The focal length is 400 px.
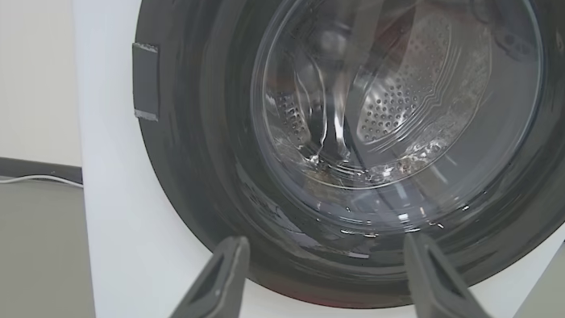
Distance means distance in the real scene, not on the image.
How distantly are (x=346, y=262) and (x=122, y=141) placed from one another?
0.852 ft

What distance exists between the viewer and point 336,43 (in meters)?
0.389

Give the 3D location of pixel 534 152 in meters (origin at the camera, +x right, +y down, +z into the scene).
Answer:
(0.268, -0.007, 0.386)

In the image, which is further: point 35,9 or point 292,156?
point 35,9

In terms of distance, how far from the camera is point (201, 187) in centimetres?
39.4

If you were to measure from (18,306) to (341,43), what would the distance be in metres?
0.613

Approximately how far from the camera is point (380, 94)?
16.41 inches

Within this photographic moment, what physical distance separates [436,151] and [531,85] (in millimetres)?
120

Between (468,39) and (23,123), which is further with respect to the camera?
(23,123)

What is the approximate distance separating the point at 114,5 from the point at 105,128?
10.8 cm

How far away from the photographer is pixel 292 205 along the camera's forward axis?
1.400 feet

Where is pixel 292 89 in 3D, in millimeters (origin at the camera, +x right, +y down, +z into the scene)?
(11, -70, 403)

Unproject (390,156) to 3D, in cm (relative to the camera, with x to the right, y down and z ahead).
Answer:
(12.5, -0.3, 44.2)

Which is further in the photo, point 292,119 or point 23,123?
point 23,123

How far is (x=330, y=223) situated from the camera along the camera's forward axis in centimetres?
43.3

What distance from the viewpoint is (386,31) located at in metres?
0.385

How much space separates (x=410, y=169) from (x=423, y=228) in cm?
7.1

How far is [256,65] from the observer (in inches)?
14.76

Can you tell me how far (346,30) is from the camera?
382 millimetres

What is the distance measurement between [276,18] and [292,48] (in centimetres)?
3.3

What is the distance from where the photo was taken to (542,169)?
38.3 cm
